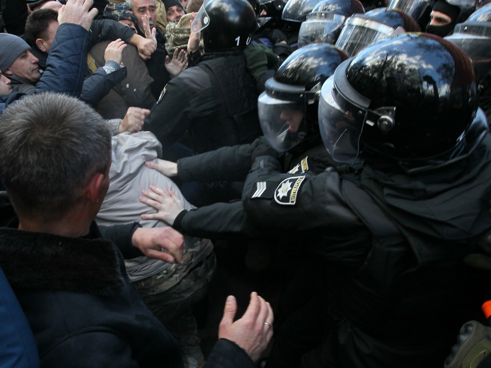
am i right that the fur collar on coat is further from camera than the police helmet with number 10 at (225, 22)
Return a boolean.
False
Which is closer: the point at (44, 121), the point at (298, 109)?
The point at (44, 121)
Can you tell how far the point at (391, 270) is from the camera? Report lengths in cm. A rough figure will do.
Approx. 116 centimetres
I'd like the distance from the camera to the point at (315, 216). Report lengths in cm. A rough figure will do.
Approx. 121 centimetres
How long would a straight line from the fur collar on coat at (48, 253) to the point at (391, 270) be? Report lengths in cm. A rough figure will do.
Approx. 79 centimetres
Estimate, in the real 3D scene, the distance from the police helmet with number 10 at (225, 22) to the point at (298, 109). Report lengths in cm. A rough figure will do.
Approx. 67 centimetres
